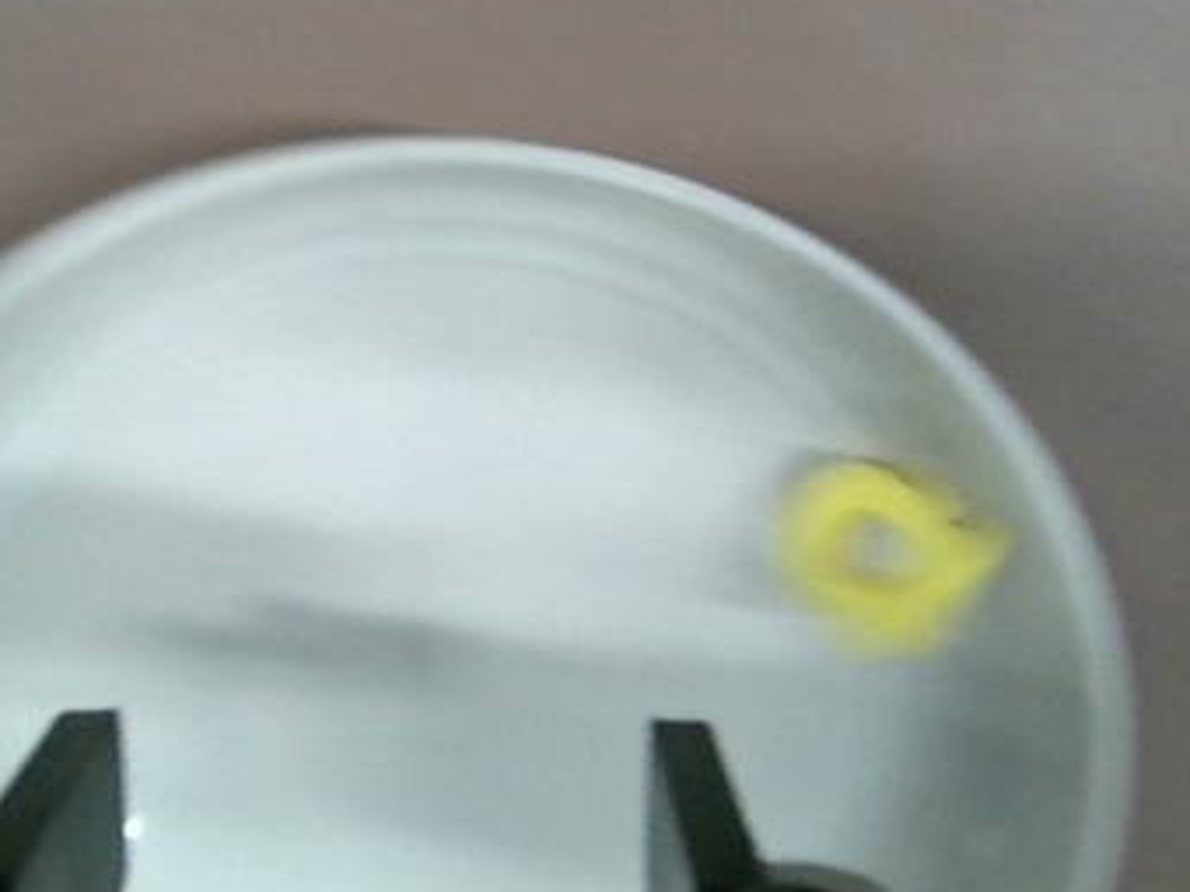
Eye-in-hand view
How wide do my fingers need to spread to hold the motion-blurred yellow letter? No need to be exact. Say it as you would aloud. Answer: thirty-three millimetres
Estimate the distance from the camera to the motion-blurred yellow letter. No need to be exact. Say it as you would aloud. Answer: two hundred two millimetres
